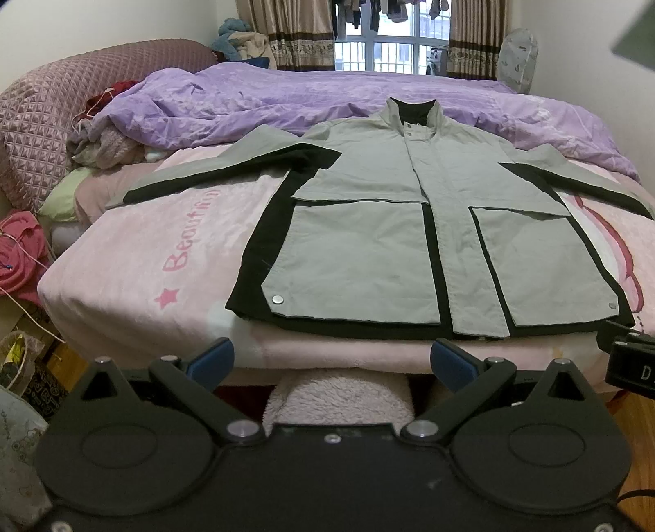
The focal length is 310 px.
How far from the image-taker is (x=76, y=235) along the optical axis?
2.223ft

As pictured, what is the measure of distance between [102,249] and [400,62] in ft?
14.175

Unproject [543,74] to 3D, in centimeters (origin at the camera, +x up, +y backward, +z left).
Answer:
(158.5, -165.1, -172.2)

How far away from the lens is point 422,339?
0.889 feet

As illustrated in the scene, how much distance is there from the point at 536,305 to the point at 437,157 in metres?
0.403

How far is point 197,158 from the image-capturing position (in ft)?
2.428

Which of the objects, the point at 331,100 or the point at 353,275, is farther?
the point at 331,100

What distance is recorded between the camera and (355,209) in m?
0.454

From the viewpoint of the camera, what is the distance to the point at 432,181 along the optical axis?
49.7 cm

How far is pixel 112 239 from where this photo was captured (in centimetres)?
45.9

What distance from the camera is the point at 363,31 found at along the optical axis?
311.4 centimetres

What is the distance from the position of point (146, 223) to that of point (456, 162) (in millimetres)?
625

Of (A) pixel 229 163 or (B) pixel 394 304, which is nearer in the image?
(B) pixel 394 304

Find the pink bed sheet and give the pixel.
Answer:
(164, 261)

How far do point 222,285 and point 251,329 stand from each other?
94mm

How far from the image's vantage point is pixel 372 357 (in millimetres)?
274

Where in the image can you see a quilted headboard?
[53, 107]

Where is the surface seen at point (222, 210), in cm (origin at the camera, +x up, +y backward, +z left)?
(10.3, -52.3, 20.4)

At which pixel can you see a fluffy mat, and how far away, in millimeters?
(340, 393), 262 millimeters

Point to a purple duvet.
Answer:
(287, 102)

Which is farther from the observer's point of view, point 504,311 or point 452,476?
point 504,311
